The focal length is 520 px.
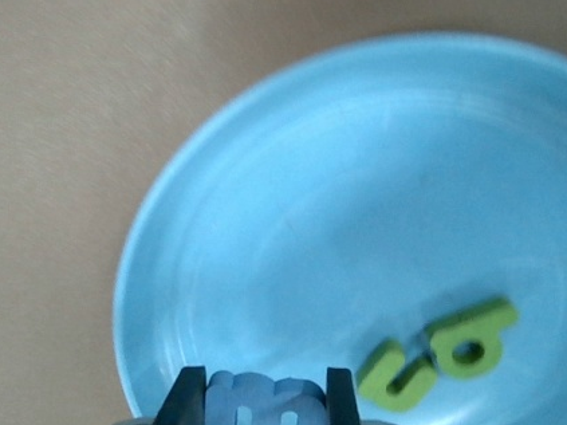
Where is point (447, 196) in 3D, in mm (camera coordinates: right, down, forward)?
(56, -5, 175)

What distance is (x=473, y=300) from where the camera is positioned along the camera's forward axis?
7.30 inches

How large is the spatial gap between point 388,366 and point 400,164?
0.244 feet

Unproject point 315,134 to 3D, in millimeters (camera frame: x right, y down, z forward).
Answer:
(11, -25, 169)

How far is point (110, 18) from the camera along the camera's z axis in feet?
0.554

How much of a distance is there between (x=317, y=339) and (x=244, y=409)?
1.43 inches

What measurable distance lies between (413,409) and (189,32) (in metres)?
0.162

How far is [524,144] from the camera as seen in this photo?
0.543 feet

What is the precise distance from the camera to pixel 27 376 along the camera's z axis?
0.698 ft

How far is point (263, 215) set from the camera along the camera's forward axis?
18.1cm

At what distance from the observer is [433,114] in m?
0.165

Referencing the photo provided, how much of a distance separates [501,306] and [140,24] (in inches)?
6.12

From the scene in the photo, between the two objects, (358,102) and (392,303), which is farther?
(392,303)

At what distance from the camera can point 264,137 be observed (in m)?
0.167

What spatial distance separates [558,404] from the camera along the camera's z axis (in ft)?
0.639

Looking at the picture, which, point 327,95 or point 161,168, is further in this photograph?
point 161,168

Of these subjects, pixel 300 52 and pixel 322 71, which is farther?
pixel 300 52

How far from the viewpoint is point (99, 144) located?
0.182 metres

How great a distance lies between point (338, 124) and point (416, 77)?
28mm

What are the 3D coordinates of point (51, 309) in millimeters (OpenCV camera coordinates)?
(-90, 37, 203)

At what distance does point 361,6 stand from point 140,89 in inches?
3.04
